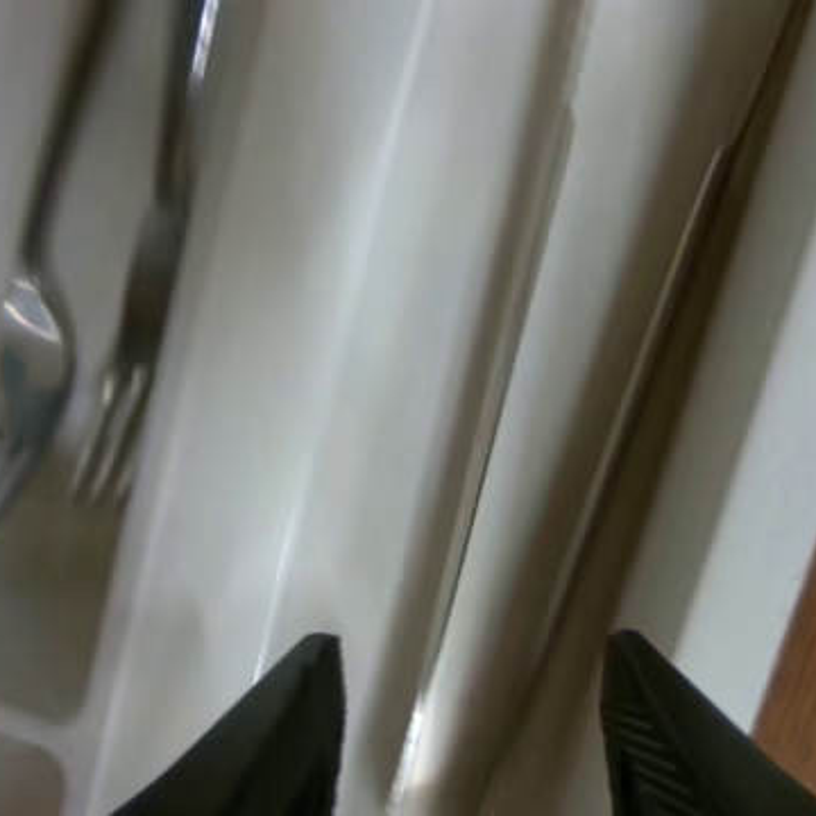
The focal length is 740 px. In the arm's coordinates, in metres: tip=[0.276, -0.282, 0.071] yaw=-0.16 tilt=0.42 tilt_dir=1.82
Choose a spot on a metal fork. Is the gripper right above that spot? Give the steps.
Metal fork: at (1, 445)
Going straight down, the gripper lands at: (531, 537)
Gap right in the image: about -0.135 m
Gap up in the image: about 0.018 m
Image right, in the arm's axes = (cos(yaw), sin(yaw)) = (cos(-0.16), sin(-0.16)) = (0.987, -0.159)
Image up, in the arm's axes = (-sin(yaw), cos(yaw)) = (0.159, 0.987)
Move = gap right * image right + gap up * image up = -0.135 * (0.987, -0.159) + 0.018 * (0.159, 0.987) = (-0.130, 0.039) m
Goal = tip + move = (0.276, -0.282) + (-0.130, 0.039) = (0.146, -0.243) m
Length of the move = sqrt((-0.130)^2 + 0.039^2) = 0.136 m
Lined up (within 0.02 m)? 0.136 >= 0.02, so no
